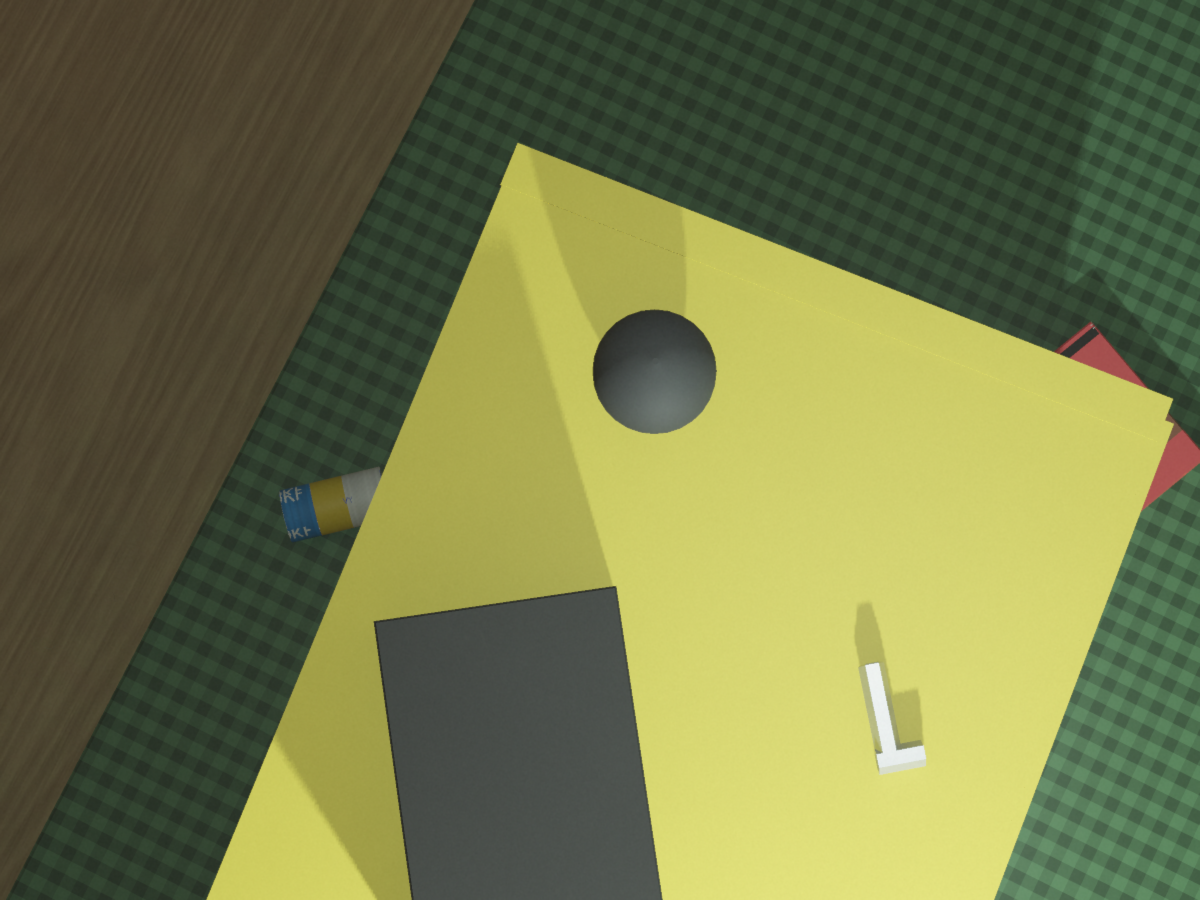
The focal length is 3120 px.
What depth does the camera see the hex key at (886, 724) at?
110.5 centimeters.
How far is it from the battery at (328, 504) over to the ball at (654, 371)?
44.0 centimeters.
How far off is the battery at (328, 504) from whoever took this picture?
149.6 centimeters.
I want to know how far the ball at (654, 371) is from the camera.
108.6 centimeters.
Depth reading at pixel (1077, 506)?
112.4 centimeters.
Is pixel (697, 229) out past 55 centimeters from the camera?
Yes.
